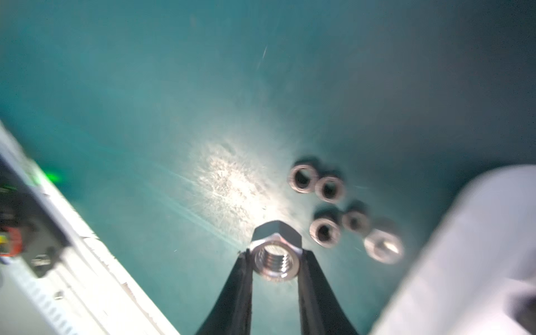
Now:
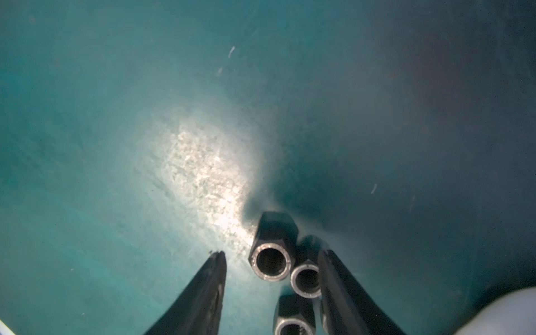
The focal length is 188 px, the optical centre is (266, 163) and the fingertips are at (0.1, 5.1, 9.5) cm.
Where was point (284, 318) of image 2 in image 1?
[318, 220]
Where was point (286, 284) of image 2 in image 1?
[315, 196]
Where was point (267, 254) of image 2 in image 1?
[299, 174]
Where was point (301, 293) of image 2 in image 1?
[326, 200]
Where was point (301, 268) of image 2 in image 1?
[324, 181]
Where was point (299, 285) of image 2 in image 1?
[324, 194]
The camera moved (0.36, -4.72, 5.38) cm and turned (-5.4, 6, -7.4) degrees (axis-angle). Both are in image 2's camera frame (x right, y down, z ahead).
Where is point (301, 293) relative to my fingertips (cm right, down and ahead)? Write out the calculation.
Match in image 1: (326, 200)
Lens distortion: small
With the camera's turn undone = (326, 200) rotated by (5.4, -6, 7.4) degrees = (300, 187)
Shift in y = 187 - 293 = -106 px
Pixels from centre = 187 - 163 = 24 px
Depth = (focal length × move down - pixels from centre × move ahead) / shift = (188 × (-4.72) - 24 × 5.38) / (-106) = (-887.36 - 129.12) / (-106) = -1016.48 / (-106) = 9.6 cm
Right of the camera ≈ 1.8 cm
Down from the camera ≈ 6.2 cm
From the fingertips = (right, down, depth) - fingertips = (1.8, 6.2, 9.6) - (0.1, 5.1, 9.5) = (1.7, 1.1, 0.1) cm
Is that point where the fingertips would close? maybe
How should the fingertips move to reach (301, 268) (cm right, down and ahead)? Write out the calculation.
Match in image 1: (324, 181)
Lens distortion: small
With the camera's turn undone = (324, 181) rotated by (5.4, -6, 7.4) degrees = (301, 169)
Shift in y = 169 - 268 = -99 px
Pixels from centre = 169 - 163 = 6 px
Depth = (focal length × move down - pixels from centre × move ahead) / shift = (188 × (-4.72) - 6 × 5.38) / (-99) = (-887.36 - 32.28) / (-99) = -919.64 / (-99) = 9.3 cm
Right of the camera ≈ 1.7 cm
Down from the camera ≈ 4.8 cm
From the fingertips = (right, down, depth) - fingertips = (1.7, 4.8, 9.3) - (0.1, 5.1, 9.5) = (1.6, -0.3, -0.2) cm
Is that point where the fingertips would close? yes
